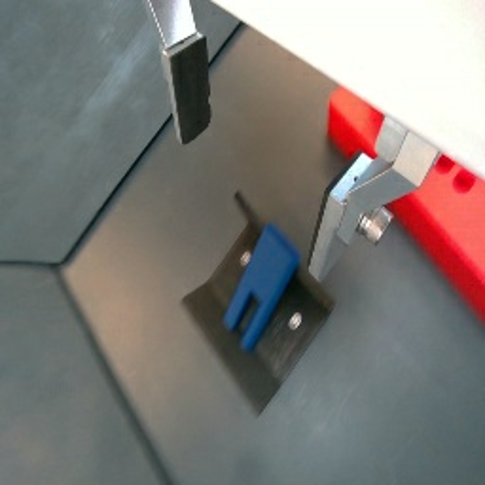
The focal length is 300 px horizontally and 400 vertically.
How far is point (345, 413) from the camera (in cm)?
29.3
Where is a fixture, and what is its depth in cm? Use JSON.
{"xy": [226, 290], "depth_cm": 34.1}
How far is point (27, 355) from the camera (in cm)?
34.1
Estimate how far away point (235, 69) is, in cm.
40.4
